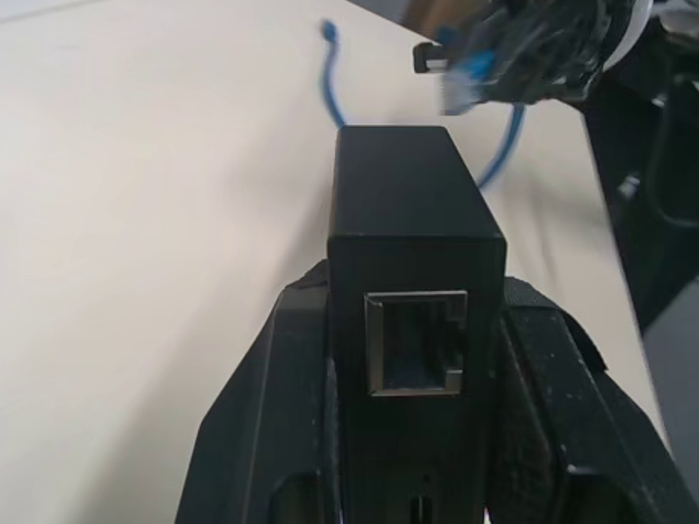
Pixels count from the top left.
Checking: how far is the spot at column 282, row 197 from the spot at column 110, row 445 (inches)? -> approx 5.9 in
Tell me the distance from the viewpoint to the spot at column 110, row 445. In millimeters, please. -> Somewhere near 161 mm.
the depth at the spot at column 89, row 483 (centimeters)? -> Depth: 15.1 cm.
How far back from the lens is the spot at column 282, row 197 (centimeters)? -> It's about 28.4 cm away.
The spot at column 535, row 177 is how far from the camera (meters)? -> The depth is 0.426 m.
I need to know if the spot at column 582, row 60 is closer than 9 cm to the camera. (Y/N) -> N
